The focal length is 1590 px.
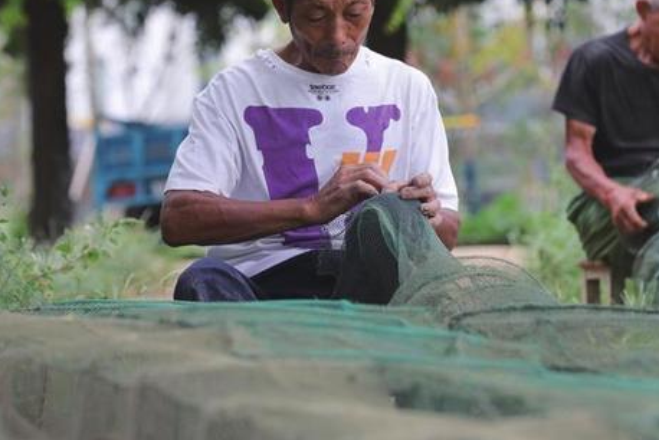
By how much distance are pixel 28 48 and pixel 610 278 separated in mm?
10462

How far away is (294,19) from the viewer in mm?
4018

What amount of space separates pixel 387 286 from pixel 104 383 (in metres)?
1.17

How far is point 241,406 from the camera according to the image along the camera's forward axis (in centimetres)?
209

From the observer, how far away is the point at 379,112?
4.10 m

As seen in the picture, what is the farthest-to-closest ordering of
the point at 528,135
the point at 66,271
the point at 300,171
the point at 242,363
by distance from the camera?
the point at 528,135
the point at 66,271
the point at 300,171
the point at 242,363

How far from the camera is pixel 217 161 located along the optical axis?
4.02 meters

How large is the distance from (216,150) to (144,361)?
5.44ft

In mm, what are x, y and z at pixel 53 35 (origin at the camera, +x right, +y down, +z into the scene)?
(-2685, -1802, 15534)

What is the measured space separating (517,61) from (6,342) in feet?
83.1

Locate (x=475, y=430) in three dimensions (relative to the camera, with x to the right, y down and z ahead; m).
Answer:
(0.16, 0.24, 1.78)

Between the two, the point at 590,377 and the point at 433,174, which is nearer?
the point at 590,377

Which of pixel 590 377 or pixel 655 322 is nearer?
pixel 590 377

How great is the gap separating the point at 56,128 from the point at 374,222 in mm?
12389

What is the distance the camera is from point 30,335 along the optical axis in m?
2.68

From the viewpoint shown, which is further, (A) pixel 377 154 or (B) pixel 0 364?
(A) pixel 377 154

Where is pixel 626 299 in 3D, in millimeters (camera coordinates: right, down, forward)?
(1068, 287, 5711)

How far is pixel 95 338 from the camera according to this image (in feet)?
8.39

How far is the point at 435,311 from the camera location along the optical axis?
9.88 ft

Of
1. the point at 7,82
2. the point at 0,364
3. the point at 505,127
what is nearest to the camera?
the point at 0,364

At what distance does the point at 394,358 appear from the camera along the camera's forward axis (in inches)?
91.6

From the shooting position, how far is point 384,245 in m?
3.48

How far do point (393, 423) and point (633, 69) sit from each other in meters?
4.61
